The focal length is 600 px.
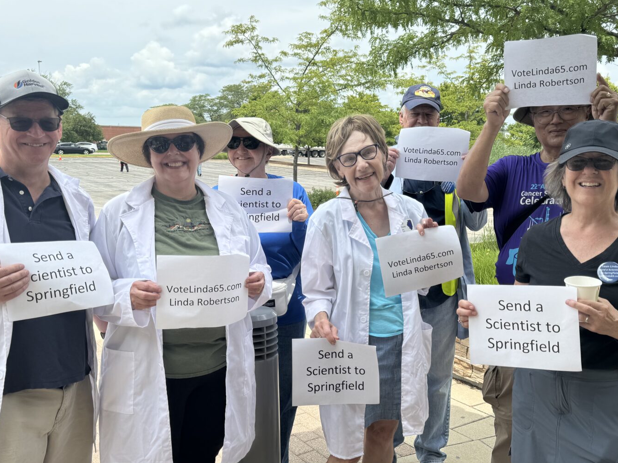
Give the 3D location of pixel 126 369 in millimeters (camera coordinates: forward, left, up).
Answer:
(2483, 753, -573)

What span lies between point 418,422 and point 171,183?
63.8 inches

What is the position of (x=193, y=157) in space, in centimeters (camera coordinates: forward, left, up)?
(276, 53, 34)

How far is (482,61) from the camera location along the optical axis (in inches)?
286

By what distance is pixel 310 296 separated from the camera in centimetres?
281

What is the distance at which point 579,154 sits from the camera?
215cm

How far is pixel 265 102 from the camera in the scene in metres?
16.7

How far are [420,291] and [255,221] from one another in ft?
3.37

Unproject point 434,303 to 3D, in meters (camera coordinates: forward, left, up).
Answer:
(3.40, -0.73, -0.42)

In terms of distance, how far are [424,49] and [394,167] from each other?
422 cm

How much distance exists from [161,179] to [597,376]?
6.54 feet

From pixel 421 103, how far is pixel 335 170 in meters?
1.05

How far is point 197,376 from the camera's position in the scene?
2.63 metres

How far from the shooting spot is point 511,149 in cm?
2288

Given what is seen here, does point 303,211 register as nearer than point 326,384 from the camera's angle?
No

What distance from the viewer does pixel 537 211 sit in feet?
9.66

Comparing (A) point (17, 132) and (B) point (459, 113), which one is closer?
(A) point (17, 132)

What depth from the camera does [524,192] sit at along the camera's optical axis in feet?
9.79

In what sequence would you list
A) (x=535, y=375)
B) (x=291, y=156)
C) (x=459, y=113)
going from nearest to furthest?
1. (x=535, y=375)
2. (x=459, y=113)
3. (x=291, y=156)

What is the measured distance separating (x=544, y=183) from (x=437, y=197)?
3.51ft

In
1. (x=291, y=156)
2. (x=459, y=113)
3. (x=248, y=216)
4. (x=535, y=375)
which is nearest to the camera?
(x=535, y=375)

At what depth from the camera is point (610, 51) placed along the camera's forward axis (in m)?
5.83

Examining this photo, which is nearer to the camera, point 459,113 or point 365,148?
point 365,148
